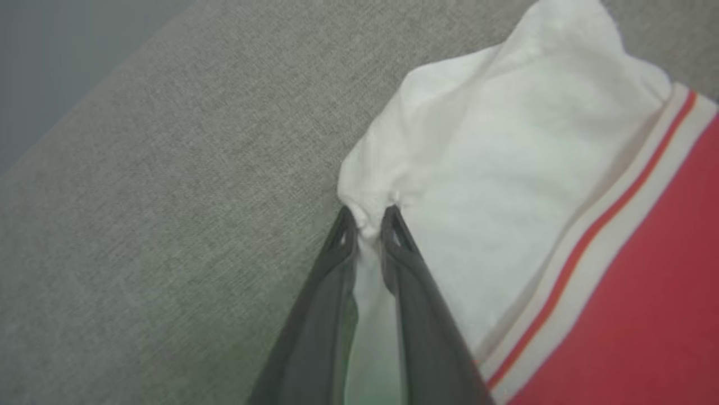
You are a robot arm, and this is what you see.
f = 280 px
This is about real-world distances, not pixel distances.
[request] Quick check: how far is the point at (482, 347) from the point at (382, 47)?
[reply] 0.116 m
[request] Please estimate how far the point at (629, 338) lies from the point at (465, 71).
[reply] 0.109 m
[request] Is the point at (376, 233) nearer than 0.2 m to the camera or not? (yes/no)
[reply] yes
